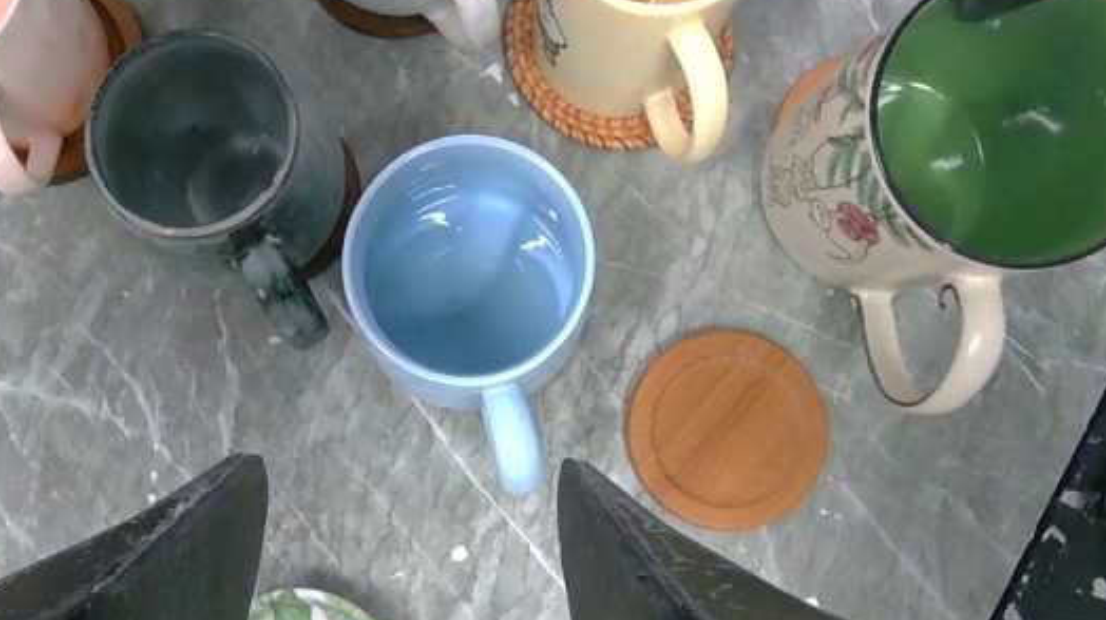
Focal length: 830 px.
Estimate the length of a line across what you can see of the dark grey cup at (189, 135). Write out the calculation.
Real span ~ 10.1 cm
Endpoints: (106, 76), (327, 235)
Span in pixels = sqrt((327 - 106)**2 + (235 - 76)**2) = 272 px
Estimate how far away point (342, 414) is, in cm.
38.5
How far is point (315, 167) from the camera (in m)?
0.314
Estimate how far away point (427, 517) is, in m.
0.380
